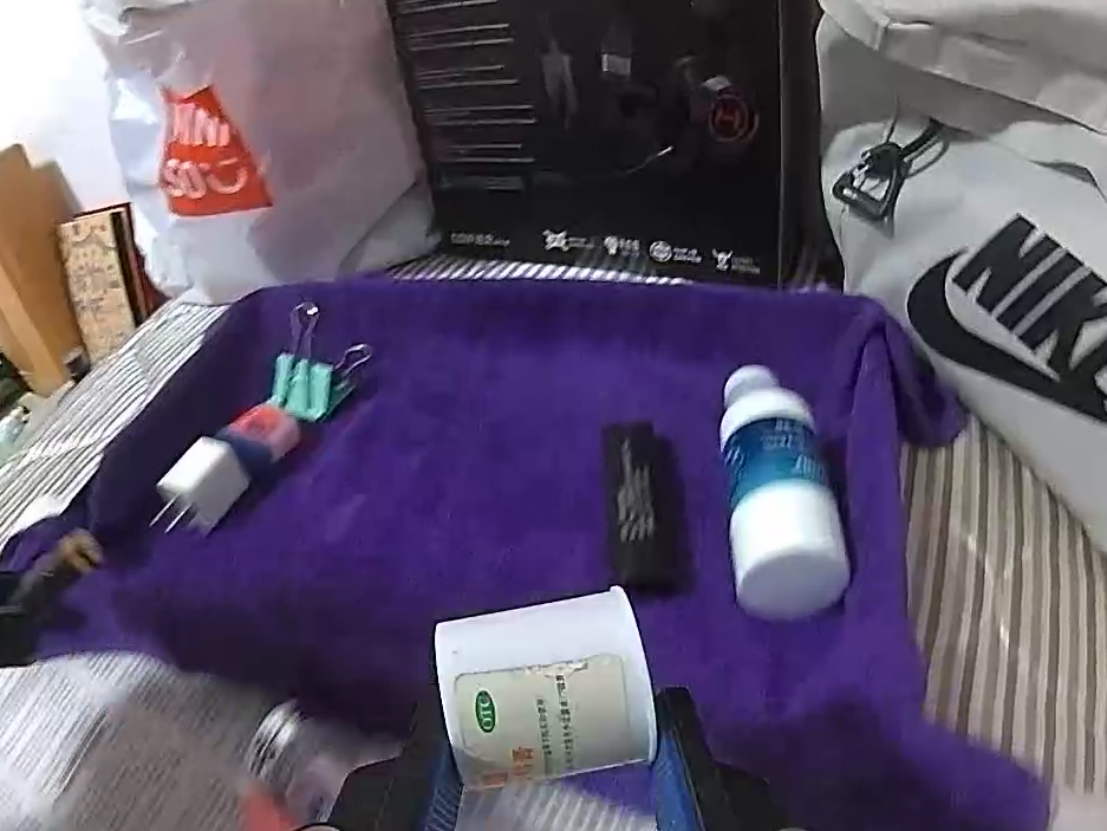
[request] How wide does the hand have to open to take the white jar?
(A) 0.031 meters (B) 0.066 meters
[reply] A
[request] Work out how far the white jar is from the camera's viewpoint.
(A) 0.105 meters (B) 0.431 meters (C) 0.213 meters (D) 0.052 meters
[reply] A
